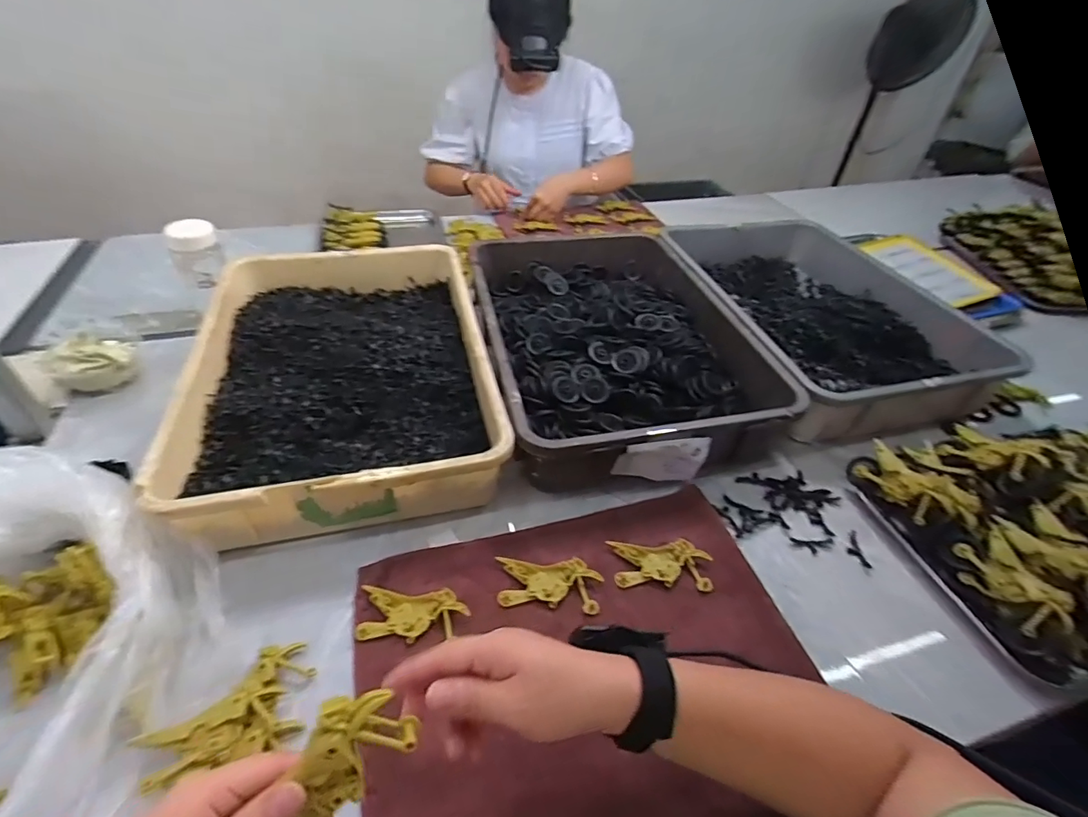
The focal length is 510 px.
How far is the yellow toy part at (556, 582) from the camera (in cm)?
51.5
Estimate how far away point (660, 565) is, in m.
0.53
